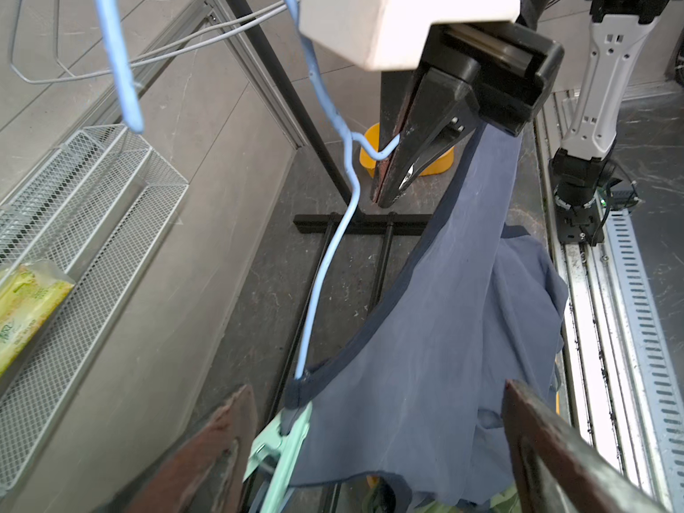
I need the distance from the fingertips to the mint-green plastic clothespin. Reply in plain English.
From the fingertips, the distance to the mint-green plastic clothespin comes to 9.3 cm.
